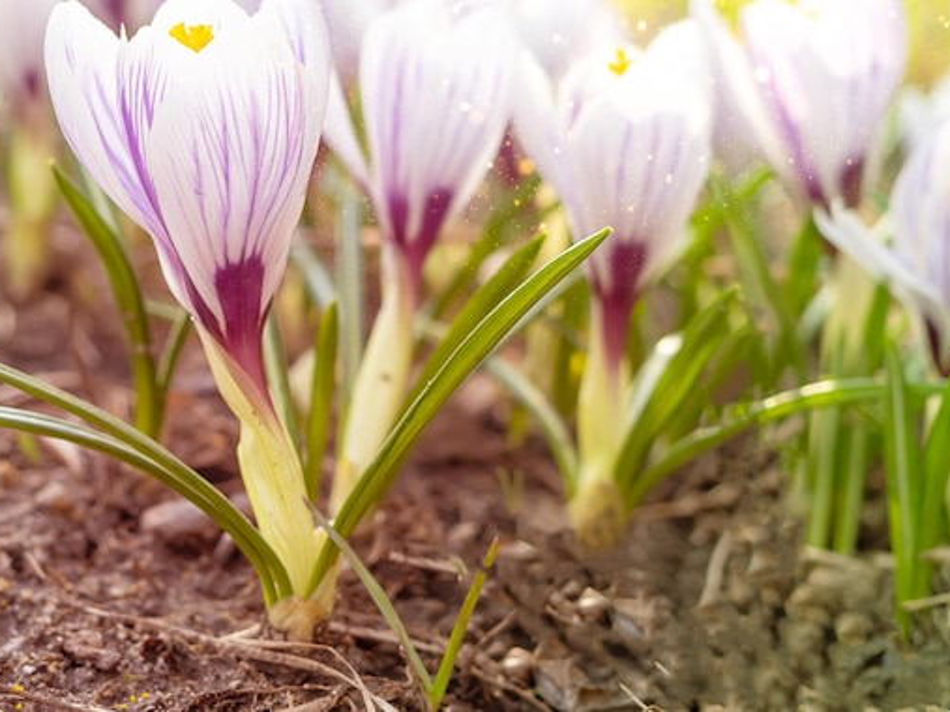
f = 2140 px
Prompt: What is the depth value of the purple-striped crocus flower near [214, 195]? Answer in a sentence.
Response: In camera coordinates, the purple-striped crocus flower near [214, 195] has a depth of 12.9 inches.

Prompt: whether the small pebble near [175, 521] is farther from the viewer than the green leaf near [139, 446]
Return a boolean.
Response: true

Prompt: Which of the surface at [175, 154] and the surface at [778, 375] is at the front, depth-wise? Answer in a sentence.
Response: In this photo, of the surface at [175, 154] and the surface at [778, 375], the one closer to the camera is the surface at [175, 154].

Prompt: Estimate the real-world distance between the pale yellow flower stem near [274, 497] and the purple-striped crocus flower near [214, 195]. Answer in a sentence.
Response: distance from the pale yellow flower stem near [274, 497] to the purple-striped crocus flower near [214, 195] is roughly 2.3 inches

Prompt: Is the pale yellow flower stem near [274, 497] less than 10 inches from the camera? Return a boolean.
Response: false

Prompt: Please compute the straight-line distance between the surface at [816, 135] and the green leaf near [139, 446]. Answer in a sentence.
Response: The distance of the surface at [816, 135] from the green leaf near [139, 446] is about 5.6 inches.

Prompt: Depth estimate for the surface at [816, 135], please. Answer in a sentence.
Response: The estimated depth of the surface at [816, 135] from the camera is 15.8 inches.

Prompt: How far back from the lens is the crocus petal near [237, 169]? Answer in a sentence.
Response: The camera sees the crocus petal near [237, 169] at a depth of 12.9 inches.

